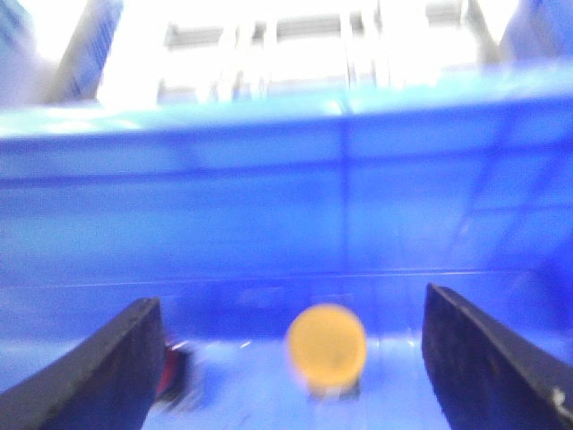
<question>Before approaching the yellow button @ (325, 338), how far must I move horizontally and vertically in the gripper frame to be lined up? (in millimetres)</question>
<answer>17 right, 65 down</answer>
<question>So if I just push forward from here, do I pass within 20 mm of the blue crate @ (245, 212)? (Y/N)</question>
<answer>N.</answer>
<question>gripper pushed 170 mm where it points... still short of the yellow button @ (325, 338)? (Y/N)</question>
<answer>N.</answer>
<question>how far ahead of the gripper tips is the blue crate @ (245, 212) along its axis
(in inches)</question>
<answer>5.0</answer>
